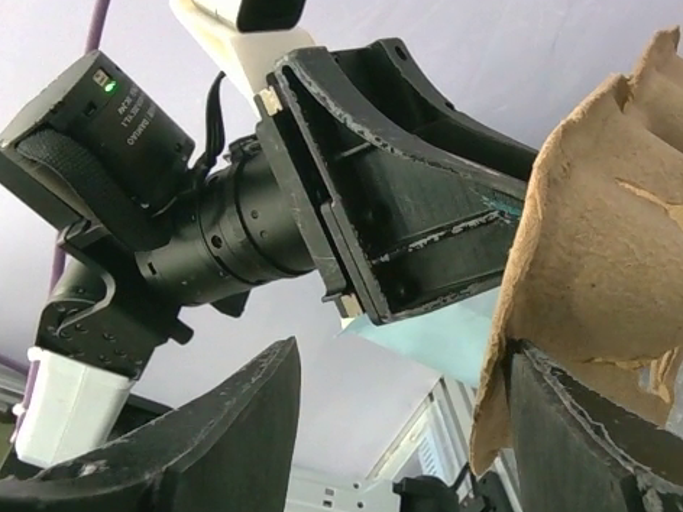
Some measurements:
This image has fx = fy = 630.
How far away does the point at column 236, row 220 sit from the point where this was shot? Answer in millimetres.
268 mm.
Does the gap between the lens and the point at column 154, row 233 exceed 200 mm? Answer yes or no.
Yes.
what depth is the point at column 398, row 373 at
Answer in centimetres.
89.2 cm.
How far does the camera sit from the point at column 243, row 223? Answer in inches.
10.5 in.
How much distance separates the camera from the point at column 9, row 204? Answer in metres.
0.736 m.
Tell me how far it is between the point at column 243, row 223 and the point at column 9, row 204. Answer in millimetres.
572 mm.
